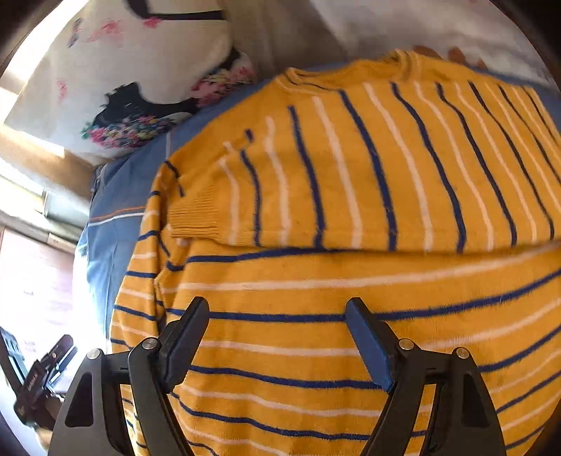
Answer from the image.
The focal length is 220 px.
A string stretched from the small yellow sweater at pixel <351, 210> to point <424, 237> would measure 46 mm.
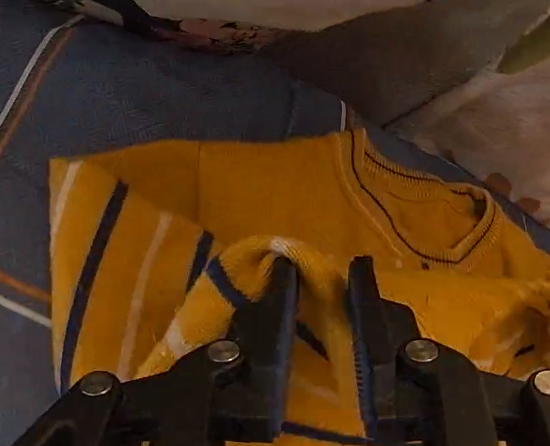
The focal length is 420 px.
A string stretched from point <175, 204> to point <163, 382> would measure 122 mm.
